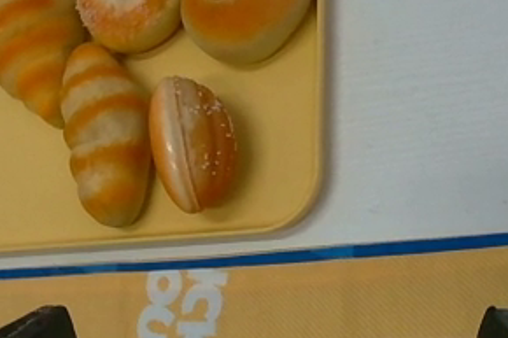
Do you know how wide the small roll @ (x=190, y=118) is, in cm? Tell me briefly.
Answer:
The breadth of the small roll @ (x=190, y=118) is about 4.6 cm.
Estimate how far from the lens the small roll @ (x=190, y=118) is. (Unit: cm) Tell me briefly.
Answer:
From the viewpoint of this photo, the small roll @ (x=190, y=118) is 38.0 cm away.
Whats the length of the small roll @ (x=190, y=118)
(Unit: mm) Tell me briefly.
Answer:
The longest visible dimension of the small roll @ (x=190, y=118) is 75 mm.
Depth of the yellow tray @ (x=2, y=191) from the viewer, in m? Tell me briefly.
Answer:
From the lens, the yellow tray @ (x=2, y=191) is about 0.492 m away.
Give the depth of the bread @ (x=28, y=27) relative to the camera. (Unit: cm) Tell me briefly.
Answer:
From the lens, the bread @ (x=28, y=27) is about 46.2 cm away.
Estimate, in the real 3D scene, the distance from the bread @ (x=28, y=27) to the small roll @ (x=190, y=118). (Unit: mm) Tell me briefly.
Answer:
The segment joining the bread @ (x=28, y=27) and the small roll @ (x=190, y=118) has a length of 161 mm.
